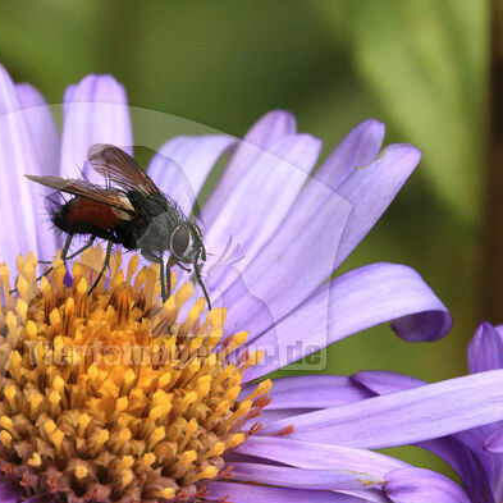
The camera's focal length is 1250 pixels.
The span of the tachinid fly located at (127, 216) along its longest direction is 11 mm.
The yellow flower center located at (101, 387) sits 59 mm from the camera.
